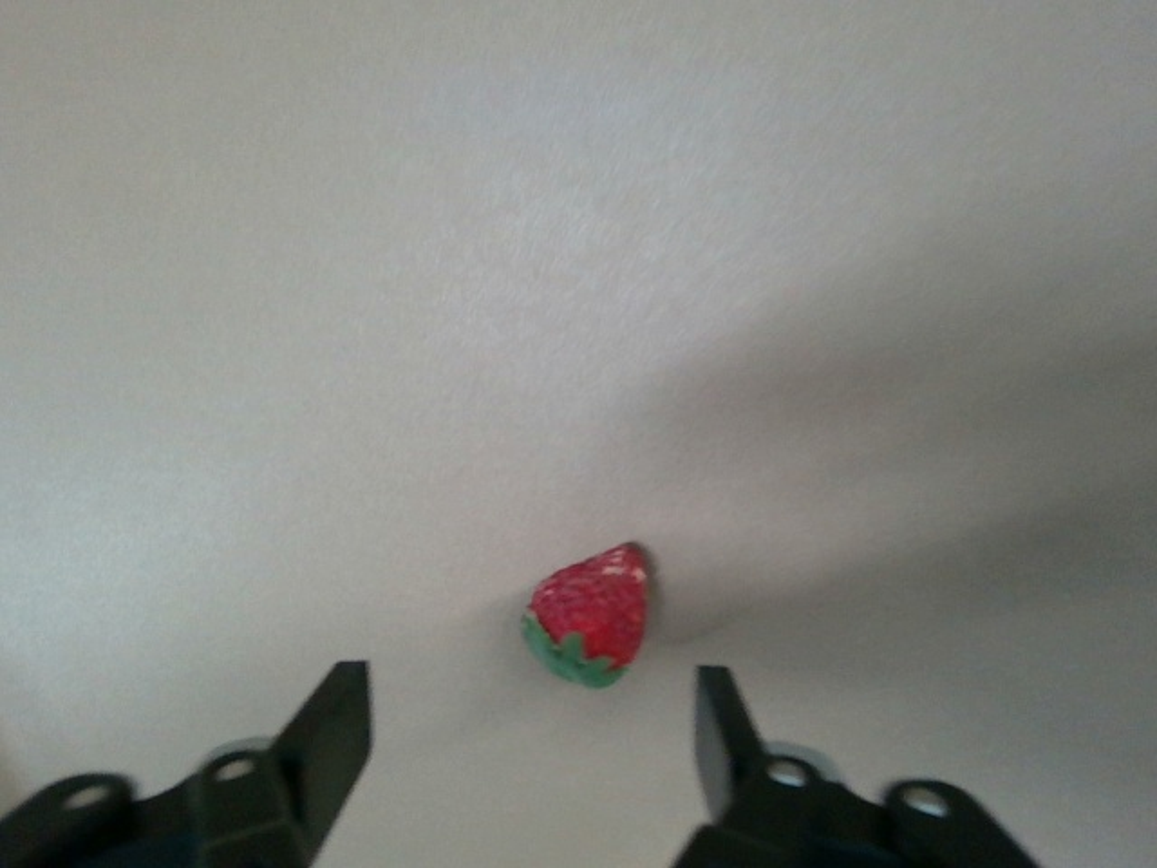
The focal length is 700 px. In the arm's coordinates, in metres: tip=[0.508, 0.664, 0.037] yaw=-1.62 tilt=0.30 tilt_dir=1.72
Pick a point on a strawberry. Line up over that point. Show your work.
Strawberry: pixel (592, 617)
Spot straight below the gripper: (563, 652)
Offset right in the image ≈ 0.007 m
Offset up in the image ≈ 0.009 m
Image right, in the arm's axes = (cos(yaw), sin(yaw)) = (cos(-1.62), sin(-1.62)) = (-0.049, -0.999)
Image up, in the arm's axes = (-sin(yaw), cos(yaw)) = (0.999, -0.049)
Move = offset right × image right + offset up × image up = 0.007 × (-0.049, -0.999) + 0.009 × (0.999, -0.049) = (0.009, -0.007) m
Target = tip + move = (0.508, 0.664) + (0.009, -0.007) = (0.517, 0.657) m
Length of the move = √(0.009² + (-0.007)²) = 0.011 m
Lined up before the move (within 0.02 m)? 0.011 < 0.02, so yes
